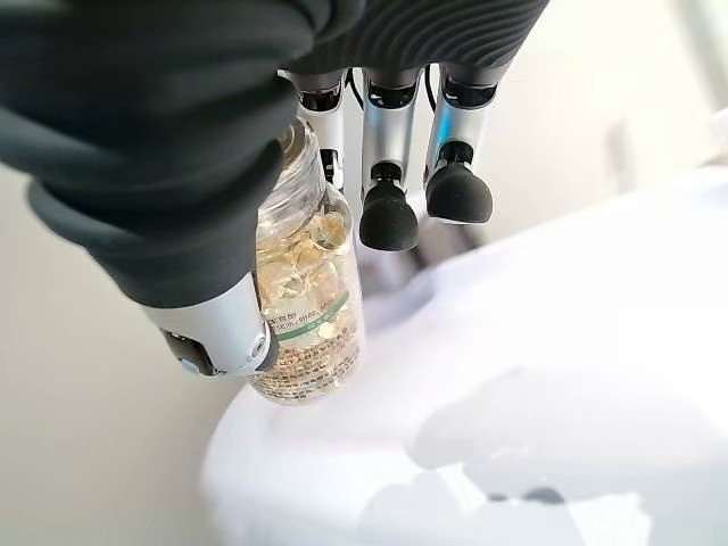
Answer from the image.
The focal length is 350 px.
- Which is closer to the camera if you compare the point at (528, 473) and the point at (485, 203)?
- The point at (485, 203).
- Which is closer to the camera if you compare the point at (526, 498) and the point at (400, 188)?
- The point at (400, 188).
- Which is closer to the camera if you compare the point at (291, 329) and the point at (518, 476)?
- The point at (291, 329).
